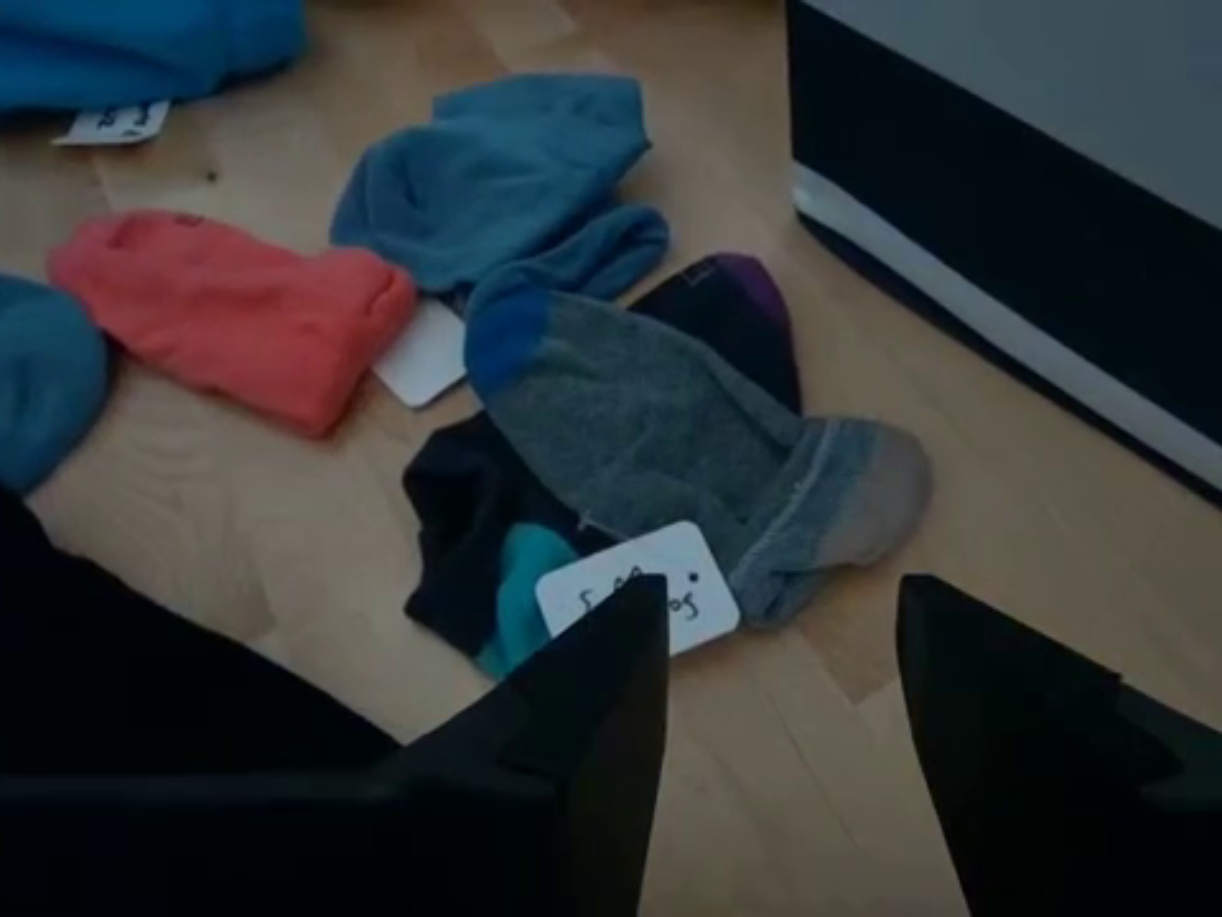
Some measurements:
> A crop window starts centred on the image; to move it farther from the white card tag seen at <113, 126>, should it slide left or right?
Right.
> After rotating the photo 90 degrees counterclockwise, is the white card tag seen at <113, 126> lower or higher than the grey sock seen at <650, 434>?
Lower.
